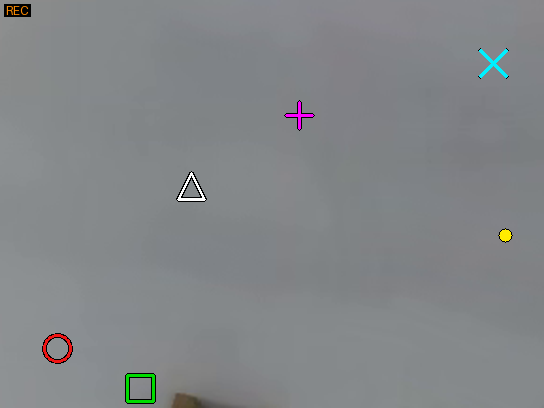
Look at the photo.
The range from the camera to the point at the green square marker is 0.59 metres.
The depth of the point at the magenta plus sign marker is 0.50 metres.
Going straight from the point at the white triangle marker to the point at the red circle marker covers 0.12 metres.
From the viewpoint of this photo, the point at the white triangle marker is 0.53 metres away.
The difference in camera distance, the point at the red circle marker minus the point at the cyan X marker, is 0.10 metres.
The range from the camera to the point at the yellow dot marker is 0.52 metres.
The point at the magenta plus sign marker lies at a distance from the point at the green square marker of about 0.17 metres.
